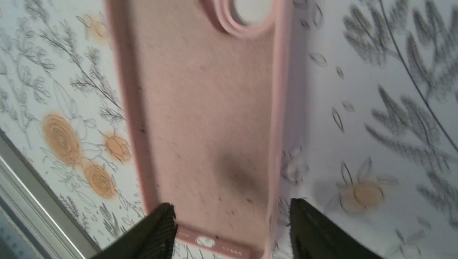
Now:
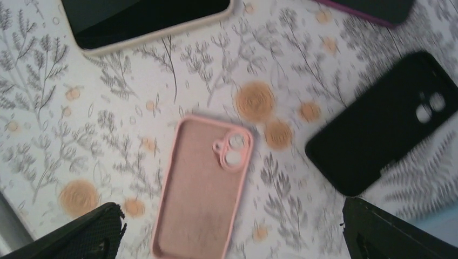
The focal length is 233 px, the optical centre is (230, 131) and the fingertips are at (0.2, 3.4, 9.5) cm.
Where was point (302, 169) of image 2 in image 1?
out of view
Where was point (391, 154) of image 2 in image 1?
out of view
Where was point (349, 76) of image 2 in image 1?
out of view
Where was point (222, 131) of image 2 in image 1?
out of view
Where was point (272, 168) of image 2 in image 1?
out of view
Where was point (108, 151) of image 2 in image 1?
[58, 59]
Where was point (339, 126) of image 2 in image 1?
out of view
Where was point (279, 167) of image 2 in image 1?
out of view
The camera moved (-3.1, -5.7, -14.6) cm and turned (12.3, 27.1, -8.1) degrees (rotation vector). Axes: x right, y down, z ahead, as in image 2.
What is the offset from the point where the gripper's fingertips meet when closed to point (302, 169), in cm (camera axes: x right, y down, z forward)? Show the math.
In image 1: out of view, so can't triangulate
Depth: about 23.6 cm
Right of the camera = (x - centre x) * depth / focal length = (302 - 230) * 23.6 / 233 = 7.3 cm
Down from the camera = (y - centre y) * depth / focal length = (169 - 131) * 23.6 / 233 = 3.8 cm
Offset = (right, down, depth) - fingertips = (7.3, 3.8, 23.6) - (0.2, 3.4, 9.5) = (7.1, 0.4, 14.1) cm
Would the fingertips close on that exact spot? no
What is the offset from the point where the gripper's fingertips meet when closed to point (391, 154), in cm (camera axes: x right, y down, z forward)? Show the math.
In image 1: out of view, so can't triangulate
Depth: about 23.3 cm
Right of the camera: about 16.4 cm
Down from the camera: about 2.3 cm
Offset = (right, down, depth) - fingertips = (16.4, 2.3, 23.3) - (0.2, 3.4, 9.5) = (16.2, -1.1, 13.8) cm
Would the fingertips close on that exact spot? no
